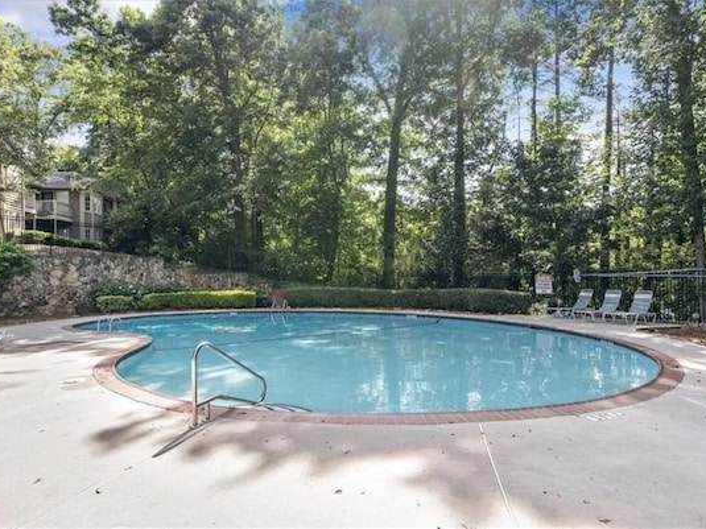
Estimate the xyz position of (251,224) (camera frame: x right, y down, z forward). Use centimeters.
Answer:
(-493, -191, 2210)

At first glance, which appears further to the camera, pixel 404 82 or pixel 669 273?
pixel 404 82

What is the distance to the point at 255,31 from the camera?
18.5m

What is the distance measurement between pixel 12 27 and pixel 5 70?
7.00 metres

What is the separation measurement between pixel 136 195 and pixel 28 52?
8.37m

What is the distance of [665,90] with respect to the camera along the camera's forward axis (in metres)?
13.4

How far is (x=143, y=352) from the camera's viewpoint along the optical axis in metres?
8.45

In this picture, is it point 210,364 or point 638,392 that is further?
point 210,364

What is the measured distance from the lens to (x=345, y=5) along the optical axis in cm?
1840

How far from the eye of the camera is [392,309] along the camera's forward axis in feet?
55.2

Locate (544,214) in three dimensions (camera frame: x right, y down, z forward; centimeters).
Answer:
(674, -177, 1639)

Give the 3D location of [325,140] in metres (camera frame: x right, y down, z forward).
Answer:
(-1.18, -5.22, 19.30)

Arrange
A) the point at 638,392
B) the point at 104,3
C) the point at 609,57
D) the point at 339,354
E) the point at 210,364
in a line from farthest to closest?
the point at 104,3
the point at 609,57
the point at 339,354
the point at 210,364
the point at 638,392

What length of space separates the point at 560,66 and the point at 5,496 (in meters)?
22.6

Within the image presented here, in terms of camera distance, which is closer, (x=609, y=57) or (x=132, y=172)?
(x=609, y=57)

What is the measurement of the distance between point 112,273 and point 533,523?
1704cm

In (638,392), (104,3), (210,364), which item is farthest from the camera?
(104,3)

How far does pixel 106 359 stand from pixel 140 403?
277 cm

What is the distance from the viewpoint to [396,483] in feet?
9.44

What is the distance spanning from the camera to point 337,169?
66.3ft

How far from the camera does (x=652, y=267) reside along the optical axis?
1581 centimetres

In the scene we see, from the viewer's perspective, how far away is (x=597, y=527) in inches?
95.0

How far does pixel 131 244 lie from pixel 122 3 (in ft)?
35.6
